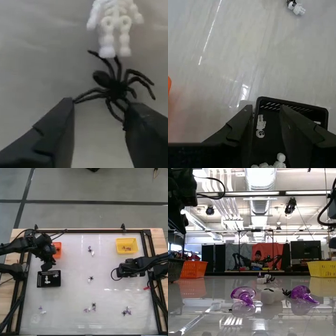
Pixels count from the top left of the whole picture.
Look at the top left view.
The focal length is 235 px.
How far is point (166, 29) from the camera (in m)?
0.087
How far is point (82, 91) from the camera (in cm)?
9.2
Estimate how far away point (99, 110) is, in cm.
9.5
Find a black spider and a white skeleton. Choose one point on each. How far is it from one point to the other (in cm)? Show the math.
Black spider: pixel (116, 87), depth: about 9.2 cm
White skeleton: pixel (113, 8), depth: about 8.0 cm
Difference across the image: about 2.8 cm
Depth difference = 9.2 - 8.0 = 1.2 cm
Straight-line distance = sqrt(difference across the image^2 + depth difference^2) = sqrt(2.8^2 + 1.2^2) = 3.0 cm
